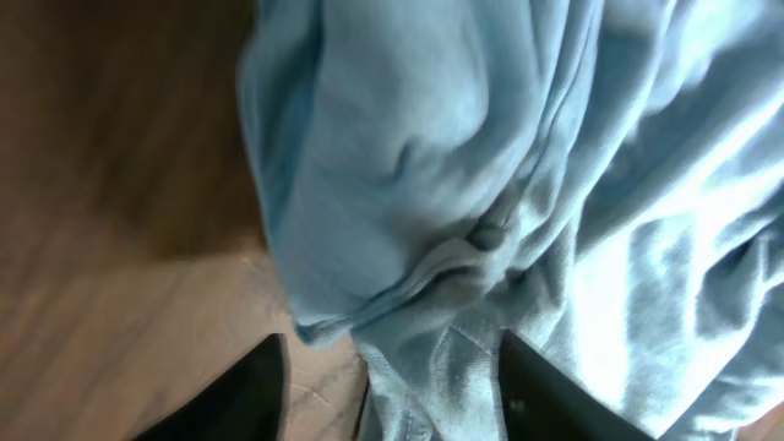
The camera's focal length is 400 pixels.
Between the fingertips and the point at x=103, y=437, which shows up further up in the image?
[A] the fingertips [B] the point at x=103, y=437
A
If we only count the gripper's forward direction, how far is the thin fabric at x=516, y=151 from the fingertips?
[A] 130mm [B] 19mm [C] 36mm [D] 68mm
C
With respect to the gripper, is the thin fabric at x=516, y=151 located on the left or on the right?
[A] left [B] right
B
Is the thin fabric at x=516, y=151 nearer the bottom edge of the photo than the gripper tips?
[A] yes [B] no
B
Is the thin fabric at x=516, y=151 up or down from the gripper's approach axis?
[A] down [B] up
B
